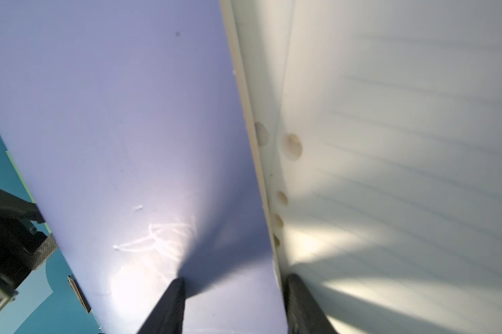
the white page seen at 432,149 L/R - right
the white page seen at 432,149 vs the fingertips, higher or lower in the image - higher
